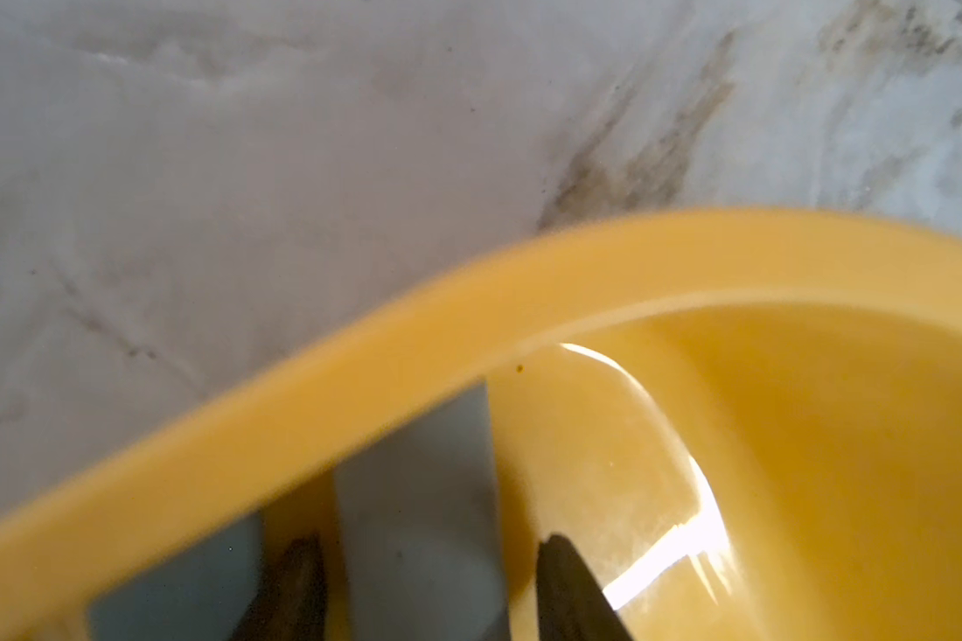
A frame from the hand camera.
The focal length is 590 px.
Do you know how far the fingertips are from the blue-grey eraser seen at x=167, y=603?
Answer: 0.040 metres
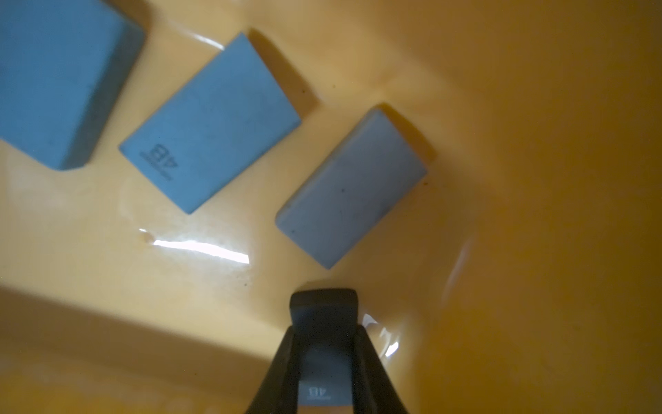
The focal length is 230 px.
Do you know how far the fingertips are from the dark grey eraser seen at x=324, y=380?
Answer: 0.013 metres
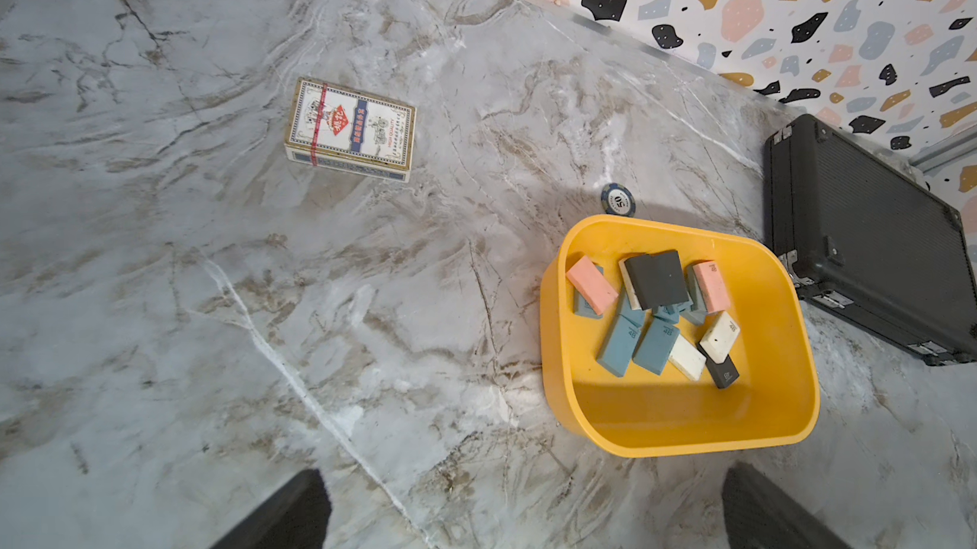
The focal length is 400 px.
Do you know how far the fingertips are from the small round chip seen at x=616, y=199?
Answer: 0.342 metres
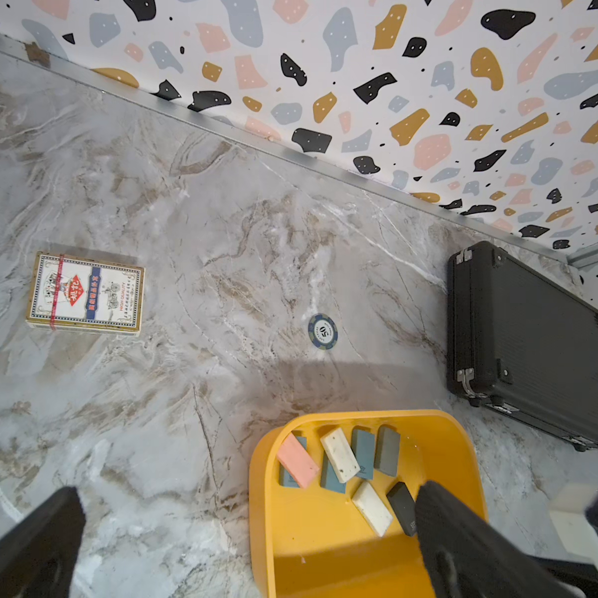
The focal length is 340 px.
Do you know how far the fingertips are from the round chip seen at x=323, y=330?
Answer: 0.313 metres
